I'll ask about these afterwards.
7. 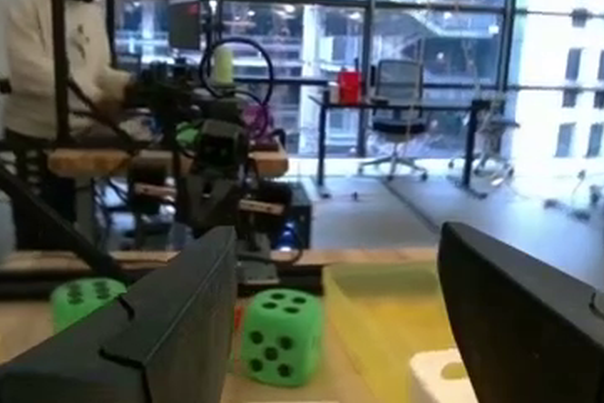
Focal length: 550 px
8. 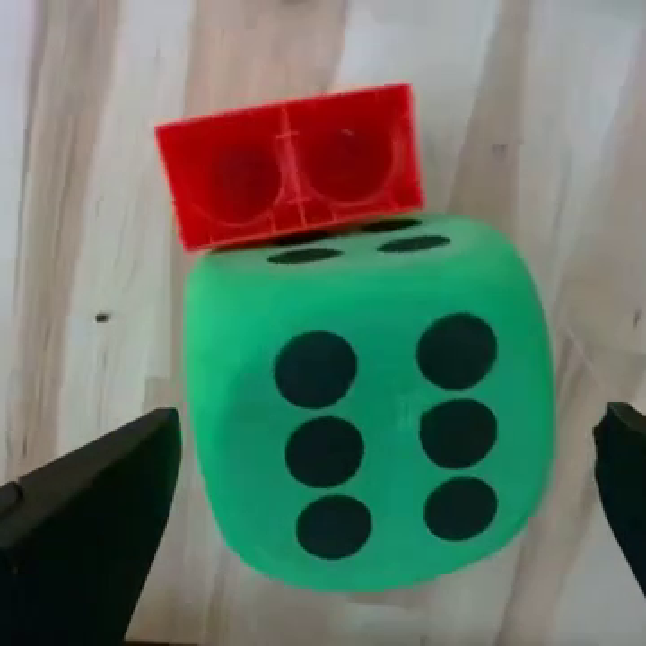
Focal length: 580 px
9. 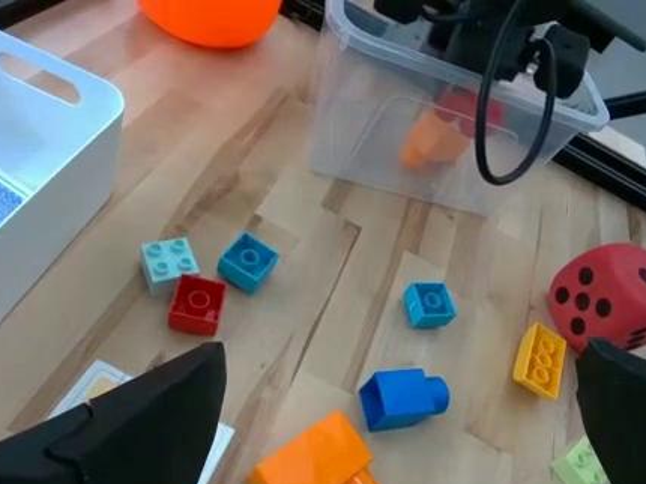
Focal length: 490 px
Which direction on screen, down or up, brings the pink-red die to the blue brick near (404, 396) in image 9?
down
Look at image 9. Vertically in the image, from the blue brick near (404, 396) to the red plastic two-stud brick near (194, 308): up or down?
up
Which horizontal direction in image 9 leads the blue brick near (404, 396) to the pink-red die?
right
